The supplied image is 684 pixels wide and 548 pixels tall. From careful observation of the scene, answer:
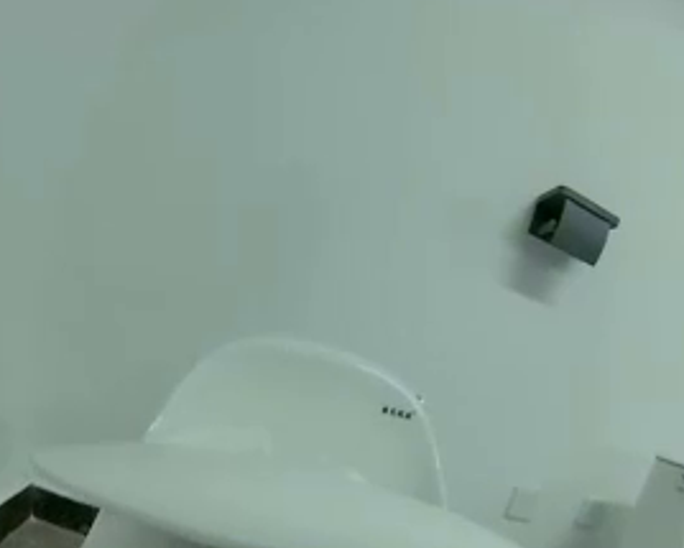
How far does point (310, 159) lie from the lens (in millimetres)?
885

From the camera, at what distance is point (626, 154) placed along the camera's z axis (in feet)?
3.05

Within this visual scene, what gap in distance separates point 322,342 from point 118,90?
2.528 ft

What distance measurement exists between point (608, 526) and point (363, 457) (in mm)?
939

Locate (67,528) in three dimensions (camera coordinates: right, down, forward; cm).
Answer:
(-70.0, 55.0, 71.9)

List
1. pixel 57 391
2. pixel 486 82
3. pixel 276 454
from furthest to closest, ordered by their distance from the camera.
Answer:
1. pixel 486 82
2. pixel 57 391
3. pixel 276 454

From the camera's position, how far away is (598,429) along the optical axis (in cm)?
83.4

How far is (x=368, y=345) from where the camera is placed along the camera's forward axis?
2.751 feet

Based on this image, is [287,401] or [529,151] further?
[529,151]

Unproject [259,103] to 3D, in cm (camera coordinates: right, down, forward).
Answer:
(-18.9, -38.8, 89.7)

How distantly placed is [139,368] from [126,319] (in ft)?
0.36

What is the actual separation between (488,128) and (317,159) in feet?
1.34

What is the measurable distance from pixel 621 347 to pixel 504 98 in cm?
72.2

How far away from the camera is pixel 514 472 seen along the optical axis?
810mm

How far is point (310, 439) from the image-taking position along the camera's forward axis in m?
0.51

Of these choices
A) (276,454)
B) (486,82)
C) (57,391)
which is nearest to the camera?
(276,454)

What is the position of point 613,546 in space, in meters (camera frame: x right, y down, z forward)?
(0.834, 0.798, 0.788)

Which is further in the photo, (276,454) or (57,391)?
(57,391)

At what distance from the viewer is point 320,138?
891 millimetres

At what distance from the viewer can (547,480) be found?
81.0 centimetres

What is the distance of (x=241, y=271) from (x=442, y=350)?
1.563 ft

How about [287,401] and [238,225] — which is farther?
[238,225]

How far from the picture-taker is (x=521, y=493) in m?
0.80
